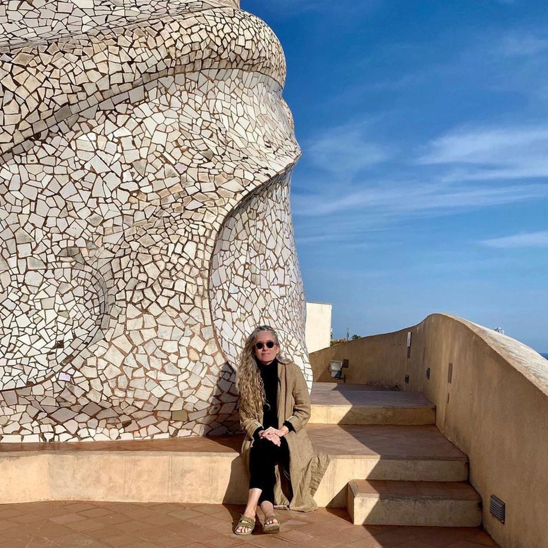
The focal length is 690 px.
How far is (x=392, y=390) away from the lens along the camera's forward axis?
330 inches

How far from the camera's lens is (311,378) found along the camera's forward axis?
618 cm

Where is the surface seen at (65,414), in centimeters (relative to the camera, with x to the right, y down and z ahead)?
(-151, 101, 497)

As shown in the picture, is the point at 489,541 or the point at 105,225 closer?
the point at 489,541

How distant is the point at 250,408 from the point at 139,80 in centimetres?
279

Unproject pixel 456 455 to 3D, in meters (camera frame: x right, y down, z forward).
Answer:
(1.23, 1.23, 4.70)

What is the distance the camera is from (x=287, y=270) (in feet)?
21.6

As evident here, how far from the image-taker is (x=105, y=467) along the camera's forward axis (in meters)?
4.49

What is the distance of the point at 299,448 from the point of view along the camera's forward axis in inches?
171

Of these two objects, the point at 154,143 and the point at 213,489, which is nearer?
the point at 213,489

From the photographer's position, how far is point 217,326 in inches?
216

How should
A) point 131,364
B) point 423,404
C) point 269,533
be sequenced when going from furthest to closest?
1. point 423,404
2. point 131,364
3. point 269,533

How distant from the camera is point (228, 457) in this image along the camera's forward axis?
4545mm

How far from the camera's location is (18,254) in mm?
5249

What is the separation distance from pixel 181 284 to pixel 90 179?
3.63 ft

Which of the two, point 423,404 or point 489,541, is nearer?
point 489,541

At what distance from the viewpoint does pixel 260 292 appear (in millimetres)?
6061

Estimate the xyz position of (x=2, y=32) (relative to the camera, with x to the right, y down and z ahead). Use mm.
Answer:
(-2216, -1969, 5616)

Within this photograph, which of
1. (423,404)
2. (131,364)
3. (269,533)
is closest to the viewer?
(269,533)

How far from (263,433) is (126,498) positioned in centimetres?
104

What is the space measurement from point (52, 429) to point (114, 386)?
0.54 m

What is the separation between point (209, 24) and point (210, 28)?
0.11 feet

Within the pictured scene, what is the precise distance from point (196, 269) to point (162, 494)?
1683mm
